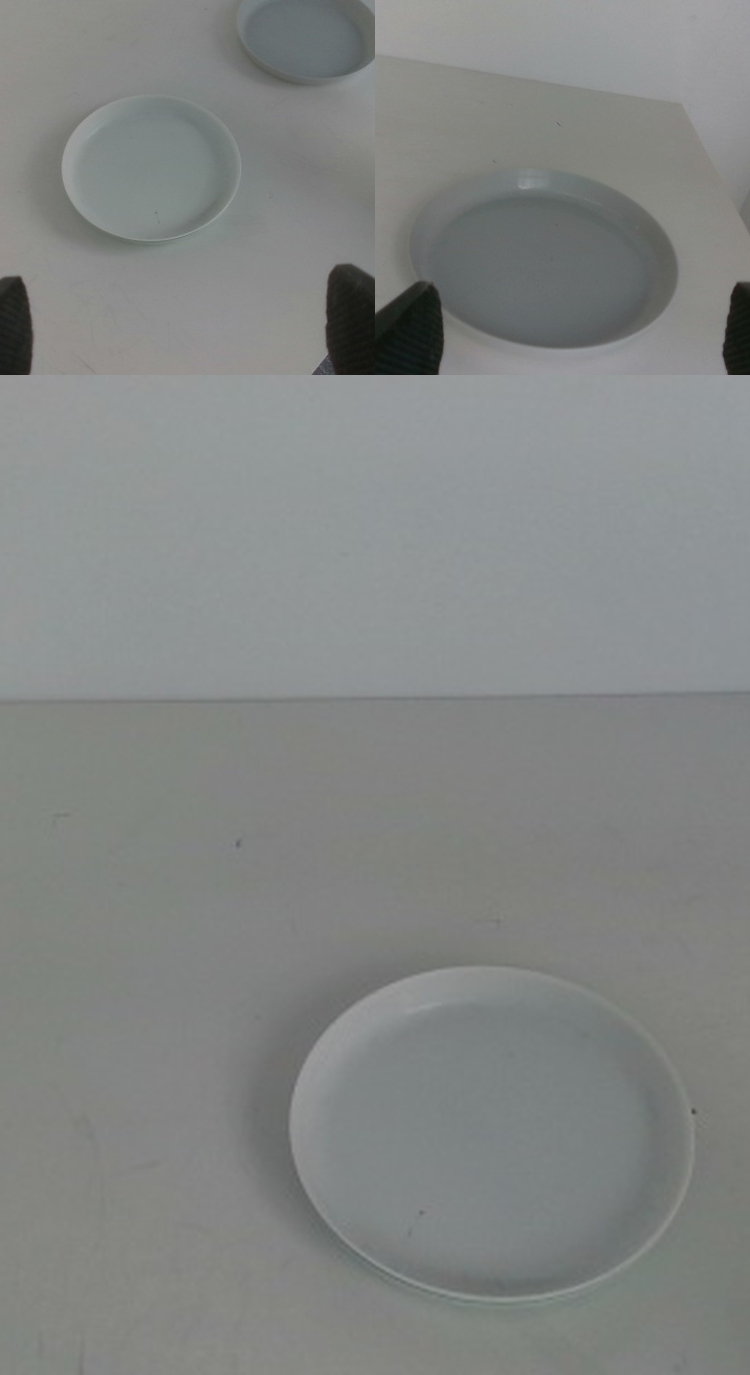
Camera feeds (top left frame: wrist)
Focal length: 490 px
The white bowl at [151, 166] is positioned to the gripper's left.
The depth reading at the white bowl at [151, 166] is 53.5 centimeters.
